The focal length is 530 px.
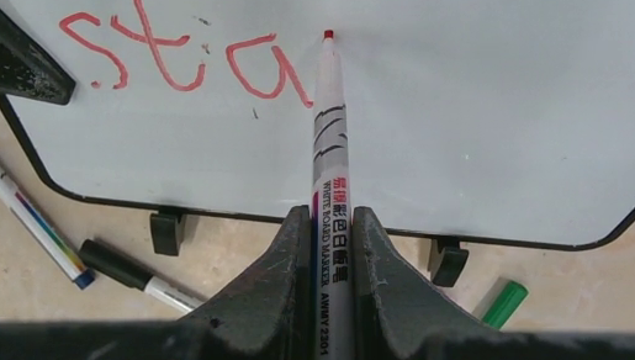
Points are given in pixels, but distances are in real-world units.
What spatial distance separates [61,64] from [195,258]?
0.140 meters

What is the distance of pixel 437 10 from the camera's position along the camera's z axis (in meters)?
0.173

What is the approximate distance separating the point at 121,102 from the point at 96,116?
0.68 inches

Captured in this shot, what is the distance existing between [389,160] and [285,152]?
0.048 m

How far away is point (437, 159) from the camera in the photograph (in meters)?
0.239

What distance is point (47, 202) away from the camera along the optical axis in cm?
31.1

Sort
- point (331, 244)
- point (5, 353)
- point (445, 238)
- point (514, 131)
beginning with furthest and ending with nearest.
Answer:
1. point (445, 238)
2. point (514, 131)
3. point (331, 244)
4. point (5, 353)

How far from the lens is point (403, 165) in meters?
0.246

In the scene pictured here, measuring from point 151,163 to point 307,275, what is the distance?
18.7 cm

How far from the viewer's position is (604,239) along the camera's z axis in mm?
278

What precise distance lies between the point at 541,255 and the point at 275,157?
172mm

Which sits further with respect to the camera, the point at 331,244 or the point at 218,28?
the point at 218,28

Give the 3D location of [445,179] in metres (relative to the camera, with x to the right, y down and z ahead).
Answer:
(0.061, -0.001, 0.251)

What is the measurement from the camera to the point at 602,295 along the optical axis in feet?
1.023

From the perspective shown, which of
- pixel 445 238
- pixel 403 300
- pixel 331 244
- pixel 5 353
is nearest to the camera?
pixel 5 353

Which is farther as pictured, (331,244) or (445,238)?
(445,238)

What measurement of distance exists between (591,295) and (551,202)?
0.094 metres

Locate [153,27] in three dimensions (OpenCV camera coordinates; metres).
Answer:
(-0.058, -0.055, 0.191)

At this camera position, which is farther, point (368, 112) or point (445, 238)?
point (445, 238)

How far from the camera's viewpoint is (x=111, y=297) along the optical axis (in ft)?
1.040

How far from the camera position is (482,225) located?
281 millimetres

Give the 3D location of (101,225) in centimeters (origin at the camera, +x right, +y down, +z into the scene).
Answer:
(-12.2, 2.5, 31.3)

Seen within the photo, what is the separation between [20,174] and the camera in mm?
310
